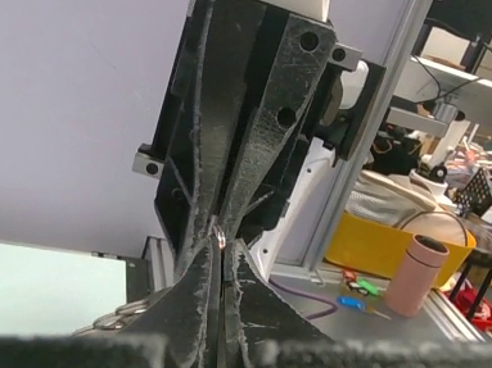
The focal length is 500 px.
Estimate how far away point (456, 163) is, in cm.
408.4
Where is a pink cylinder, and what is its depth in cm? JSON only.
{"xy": [416, 276], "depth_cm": 85.8}
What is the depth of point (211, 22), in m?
0.205
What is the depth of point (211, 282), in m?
0.106
